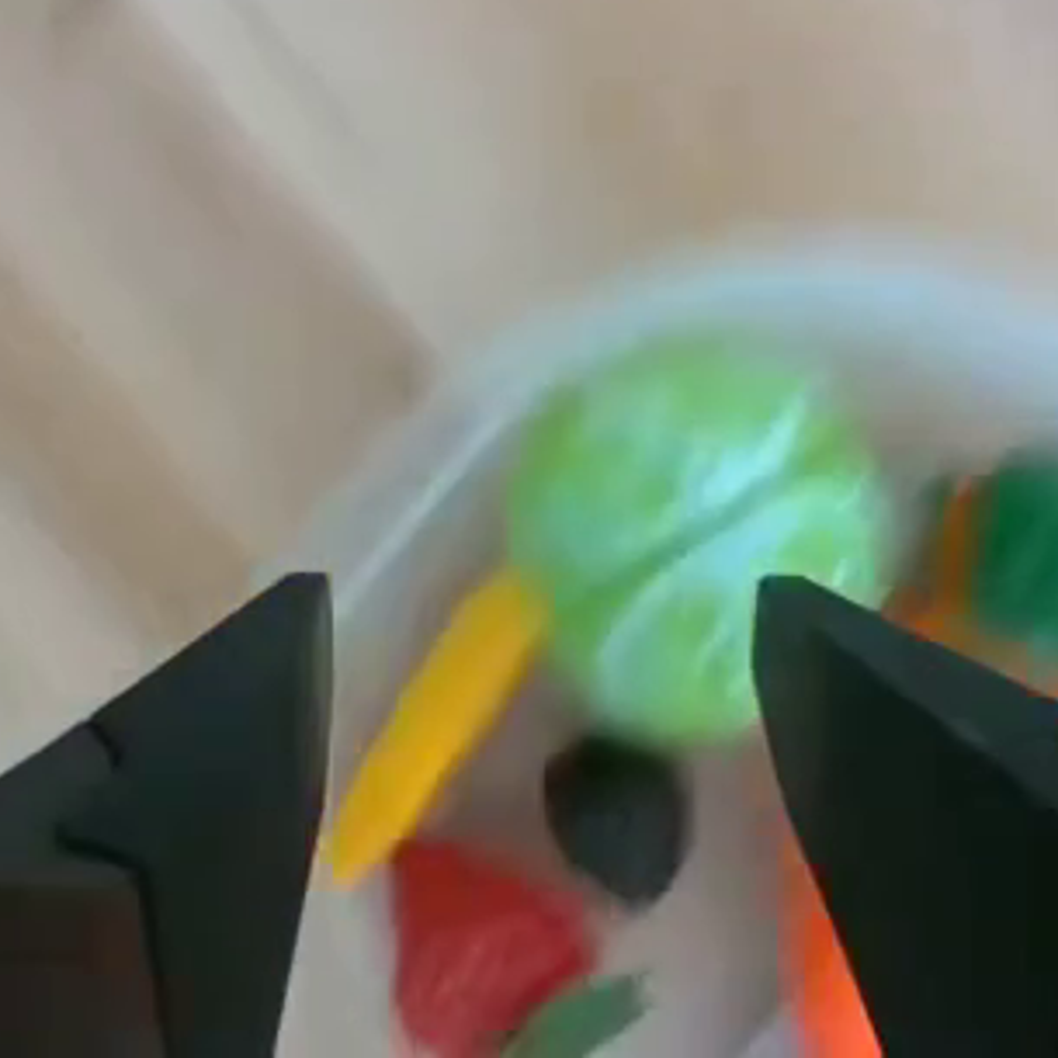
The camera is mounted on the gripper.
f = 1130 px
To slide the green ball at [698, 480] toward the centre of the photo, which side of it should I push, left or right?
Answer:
right
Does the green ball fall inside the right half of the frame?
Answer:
yes
